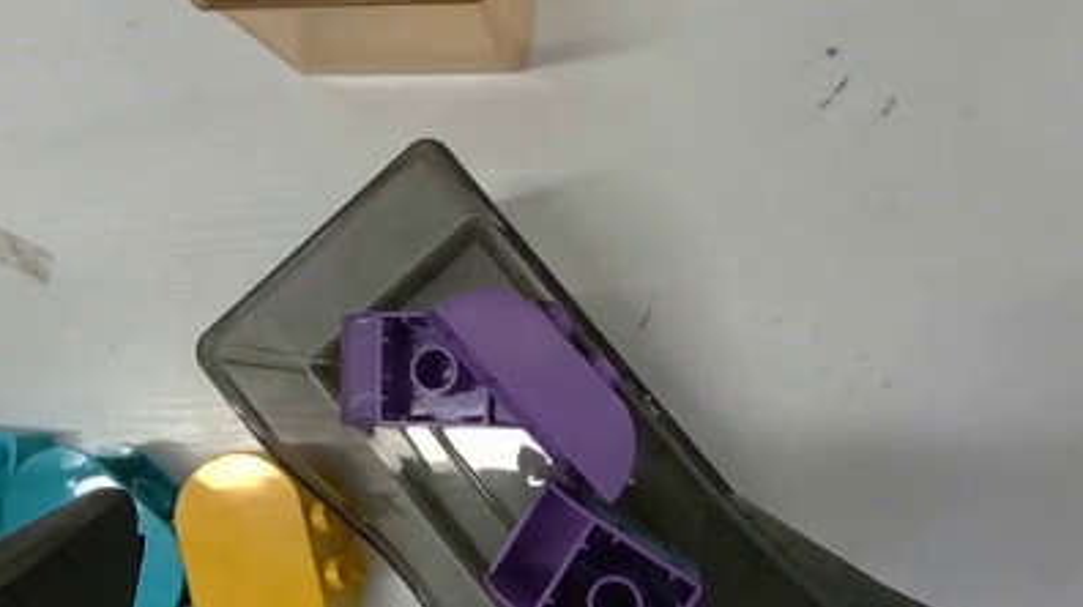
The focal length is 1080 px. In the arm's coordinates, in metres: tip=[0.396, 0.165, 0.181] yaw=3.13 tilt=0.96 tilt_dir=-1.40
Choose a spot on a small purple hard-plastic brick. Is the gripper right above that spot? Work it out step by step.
Small purple hard-plastic brick: pixel (501, 334)
Going straight down, the gripper lands at: (565, 490)
Offset right in the picture ~ -0.011 m
Offset up in the picture ~ 0.037 m
Picture right, in the arm's axes = (cos(yaw), sin(yaw)) = (cos(3.13), sin(3.13)) = (-1.000, 0.012)
Picture up, in the arm's axes = (-sin(yaw), cos(yaw)) = (-0.012, -1.000)
Move = offset right * picture right + offset up * picture up = -0.011 * (-1.000, 0.012) + 0.037 * (-0.012, -1.000) = (0.011, -0.037) m
New position = tip + move = (0.396, 0.165) + (0.011, -0.037) = (0.407, 0.128) m
Distance to move = sqrt(0.011**2 + (-0.037)**2) = 0.039 m
Lined up (within 0.02 m)? 0.039 >= 0.02, so no
